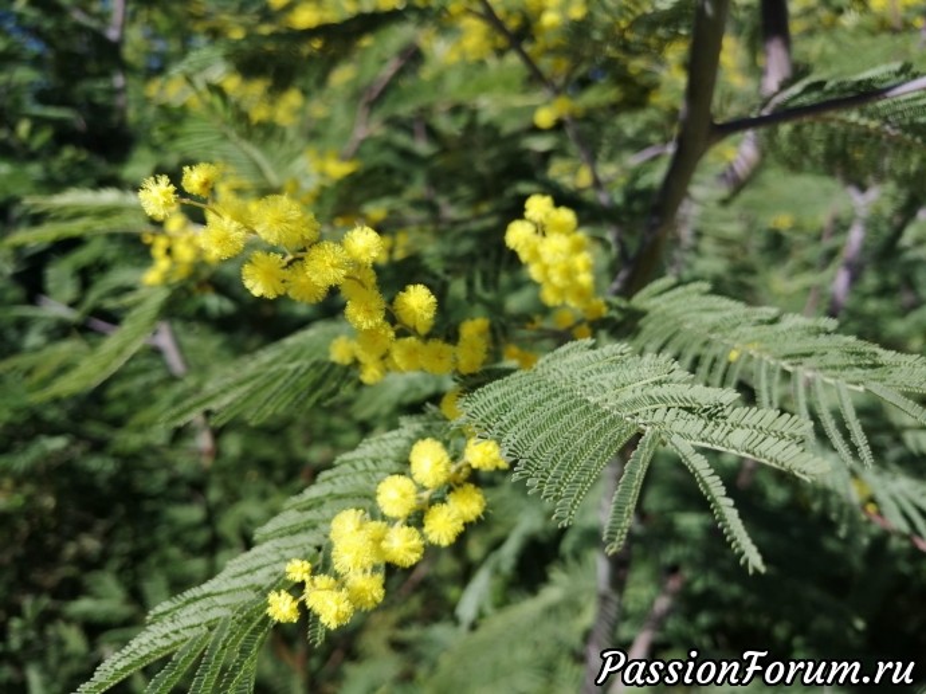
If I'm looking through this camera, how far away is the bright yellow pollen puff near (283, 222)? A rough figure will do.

Roughly 17 cm.

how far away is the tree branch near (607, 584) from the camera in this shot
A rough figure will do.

Roughly 30 cm.

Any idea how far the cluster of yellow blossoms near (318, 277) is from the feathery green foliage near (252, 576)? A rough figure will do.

Roughly 6 cm.

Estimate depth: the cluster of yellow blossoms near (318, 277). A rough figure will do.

Roughly 17 cm.

